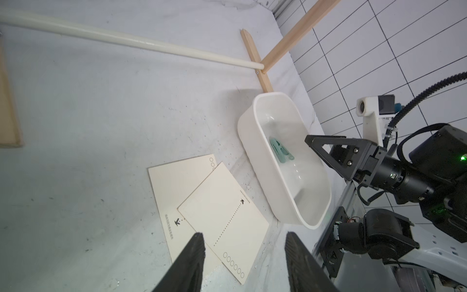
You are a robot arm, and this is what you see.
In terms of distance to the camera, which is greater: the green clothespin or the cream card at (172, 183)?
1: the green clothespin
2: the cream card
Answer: 1: the green clothespin
